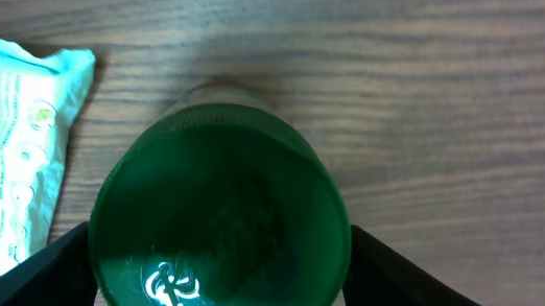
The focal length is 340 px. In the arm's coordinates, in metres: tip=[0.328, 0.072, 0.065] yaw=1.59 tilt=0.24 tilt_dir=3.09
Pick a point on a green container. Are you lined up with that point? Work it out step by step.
Green container: at (219, 231)
Going straight down, the gripper lands at: (222, 240)
Offset right in the image ≈ -0.001 m
Offset up in the image ≈ 0.012 m
Image right, in the arm's axes = (cos(yaw), sin(yaw)) = (cos(1.59), sin(1.59)) = (-0.019, 1.000)
Image up, in the arm's axes = (-sin(yaw), cos(yaw)) = (-1.000, -0.019)
Move = offset right * image right + offset up * image up = -0.001 * (-0.019, 1.000) + 0.012 * (-1.000, -0.019) = (-0.012, -0.001) m
Target = tip + move = (0.328, 0.072) + (-0.012, -0.001) = (0.316, 0.071) m
Length of the move = sqrt((-0.012)^2 + (-0.001)^2) = 0.012 m
Lined up (within 0.02 m)? 0.012 < 0.02, so yes
